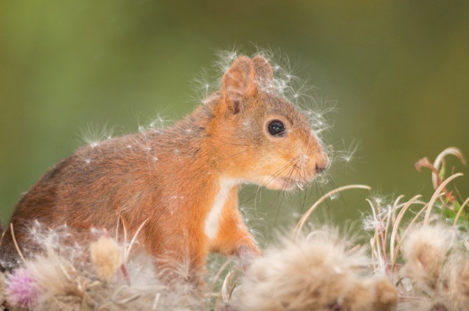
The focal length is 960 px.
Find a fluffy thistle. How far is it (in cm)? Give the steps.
Location: (426, 254)
Edges: (417, 285), (434, 224)
Size in pixels = √((434 - 417)² + (285 - 224)²) = 63 px
Physical size ≈ 2.7 cm
Distance from the camera = focal length · physical size / size in pixels = 960 · 2.7 / 63 = 41.1 cm
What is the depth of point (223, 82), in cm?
52.3
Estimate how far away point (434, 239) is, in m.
0.41
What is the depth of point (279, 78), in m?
0.55
